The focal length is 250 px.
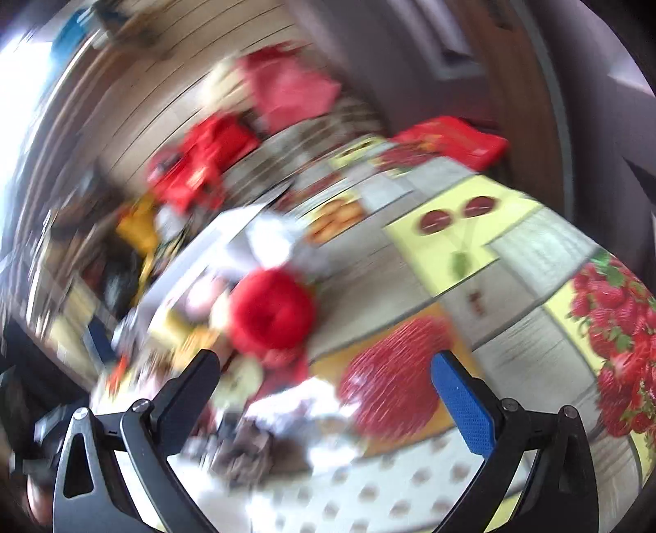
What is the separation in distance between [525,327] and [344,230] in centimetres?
22.6

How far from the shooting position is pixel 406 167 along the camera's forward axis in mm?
325

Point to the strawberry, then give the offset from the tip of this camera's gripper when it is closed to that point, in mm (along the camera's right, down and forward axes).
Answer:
(271, 312), offset (-39, -12, 42)

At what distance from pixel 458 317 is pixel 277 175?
30.36 inches

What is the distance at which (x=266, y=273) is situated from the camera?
172 millimetres

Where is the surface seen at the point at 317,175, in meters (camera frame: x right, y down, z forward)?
(-0.017, -0.223, 0.526)

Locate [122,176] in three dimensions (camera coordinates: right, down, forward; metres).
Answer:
(-1.093, -0.538, 0.946)

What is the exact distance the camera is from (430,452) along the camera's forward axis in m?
0.096

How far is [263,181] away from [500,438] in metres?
0.867

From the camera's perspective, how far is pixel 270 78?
1.937 ft

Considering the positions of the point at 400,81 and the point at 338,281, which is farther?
the point at 400,81

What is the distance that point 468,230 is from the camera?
0.185 m

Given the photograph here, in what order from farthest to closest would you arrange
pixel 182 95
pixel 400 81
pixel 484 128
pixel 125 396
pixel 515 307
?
pixel 182 95
pixel 400 81
pixel 484 128
pixel 125 396
pixel 515 307

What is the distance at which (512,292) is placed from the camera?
0.418 feet

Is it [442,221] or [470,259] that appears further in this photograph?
[442,221]

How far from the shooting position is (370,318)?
7.17 inches

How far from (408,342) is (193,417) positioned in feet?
0.420

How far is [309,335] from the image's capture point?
0.665 ft
